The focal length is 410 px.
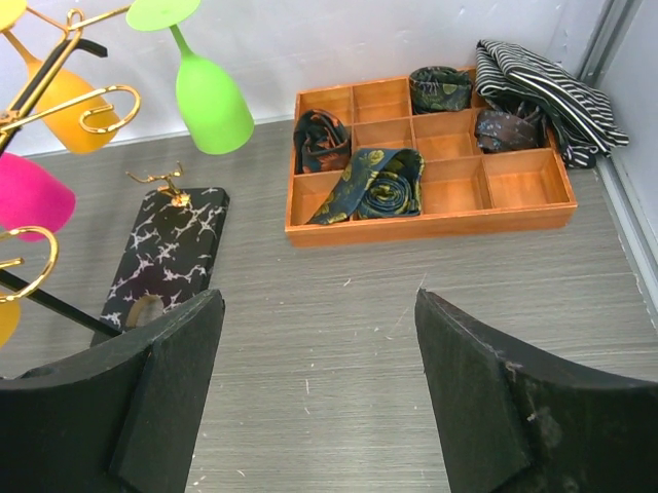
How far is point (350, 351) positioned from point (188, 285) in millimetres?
232

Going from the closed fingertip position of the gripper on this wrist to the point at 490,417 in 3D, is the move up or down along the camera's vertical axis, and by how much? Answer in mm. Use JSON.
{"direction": "down", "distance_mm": 17}

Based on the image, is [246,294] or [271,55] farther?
[271,55]

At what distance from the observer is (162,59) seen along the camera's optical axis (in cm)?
61.6

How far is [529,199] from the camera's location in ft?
1.694

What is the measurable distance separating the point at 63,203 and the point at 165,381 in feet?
1.599

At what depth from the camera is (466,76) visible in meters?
0.538

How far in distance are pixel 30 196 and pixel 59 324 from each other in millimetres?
213

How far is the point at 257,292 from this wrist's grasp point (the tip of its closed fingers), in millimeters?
398

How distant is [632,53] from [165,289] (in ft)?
2.255

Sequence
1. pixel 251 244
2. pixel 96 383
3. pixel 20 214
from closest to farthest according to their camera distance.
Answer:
1. pixel 96 383
2. pixel 20 214
3. pixel 251 244

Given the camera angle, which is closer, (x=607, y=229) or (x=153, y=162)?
(x=607, y=229)

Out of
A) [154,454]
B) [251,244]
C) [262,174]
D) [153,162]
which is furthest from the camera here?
[153,162]

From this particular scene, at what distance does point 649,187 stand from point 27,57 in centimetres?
76.7

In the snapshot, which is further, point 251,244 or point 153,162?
point 153,162

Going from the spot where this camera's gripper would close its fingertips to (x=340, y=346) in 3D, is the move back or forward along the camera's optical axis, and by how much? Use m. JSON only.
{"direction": "forward", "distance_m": 0.330}

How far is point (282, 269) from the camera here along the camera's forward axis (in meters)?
0.545

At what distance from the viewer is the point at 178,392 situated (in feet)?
0.348

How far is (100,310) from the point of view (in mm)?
570

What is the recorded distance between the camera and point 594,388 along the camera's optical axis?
0.053m

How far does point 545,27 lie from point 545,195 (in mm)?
251

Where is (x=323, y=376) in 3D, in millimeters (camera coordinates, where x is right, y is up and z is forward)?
(0, -145, 467)

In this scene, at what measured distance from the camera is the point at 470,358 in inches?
3.73

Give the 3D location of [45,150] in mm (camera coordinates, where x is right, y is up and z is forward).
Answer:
(-542, 197, 780)

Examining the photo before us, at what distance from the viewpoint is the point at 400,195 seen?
516 mm

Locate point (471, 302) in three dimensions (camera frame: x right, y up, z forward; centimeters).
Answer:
(17.4, -6.0, 47.5)

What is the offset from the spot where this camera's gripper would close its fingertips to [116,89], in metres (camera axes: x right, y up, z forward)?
(-0.175, 0.156, 0.193)
